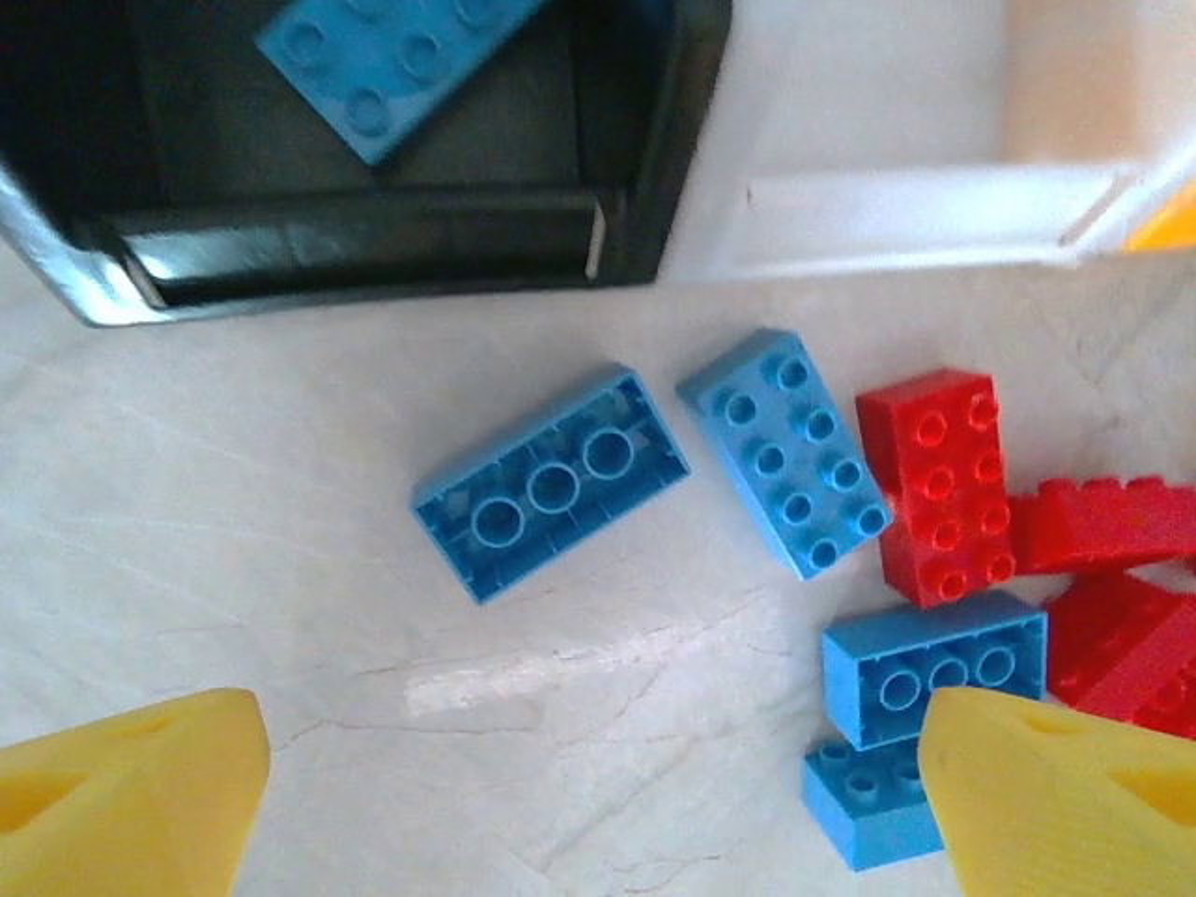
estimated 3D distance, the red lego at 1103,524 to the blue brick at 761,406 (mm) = 107
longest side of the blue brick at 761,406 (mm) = 64
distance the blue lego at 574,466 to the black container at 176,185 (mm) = 114
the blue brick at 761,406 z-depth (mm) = 188
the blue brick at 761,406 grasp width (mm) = 32
